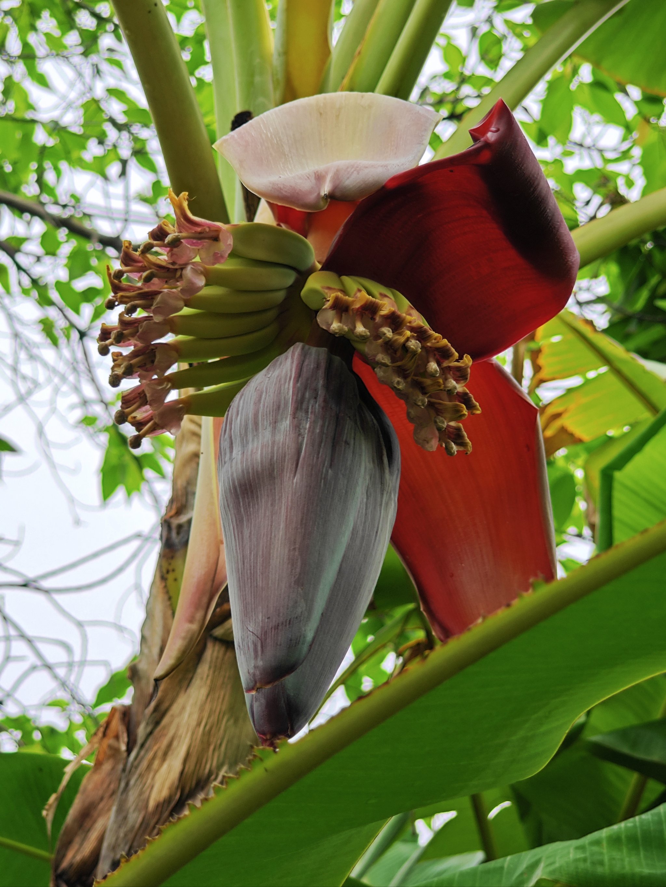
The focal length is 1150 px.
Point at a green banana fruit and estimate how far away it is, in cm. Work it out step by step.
Location: (223, 369)
Opposite edges: (169, 383), (281, 353)
Span in the image = √((281 - 169)² + (383 - 353)²) = 116 px
True span ≈ 7.5 cm
Depth = focal length × true span / span in the image = 1150 × 7.5 / 116 = 74.4 cm
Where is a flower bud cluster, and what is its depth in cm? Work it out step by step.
Location: (157, 301)
Opposite edges: (130, 444), (186, 192)
Span in the image = √((186 - 130)² + (444 - 192)²) = 258 px
True span ≈ 15.4 cm
Depth = focal length × true span / span in the image = 1150 × 15.4 / 258 = 68.6 cm
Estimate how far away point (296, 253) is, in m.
0.718
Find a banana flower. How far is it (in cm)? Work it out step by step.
Location: (410, 359)
Opposite edges: (295, 732), (384, 97)
Span in the image = √((384 - 295)² + (732 - 97)²) = 641 px
True span ≈ 38.5 cm
Depth = focal length × true span / span in the image = 1150 × 38.5 / 641 = 69.1 cm
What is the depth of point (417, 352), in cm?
66.7
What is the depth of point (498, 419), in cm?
77.8
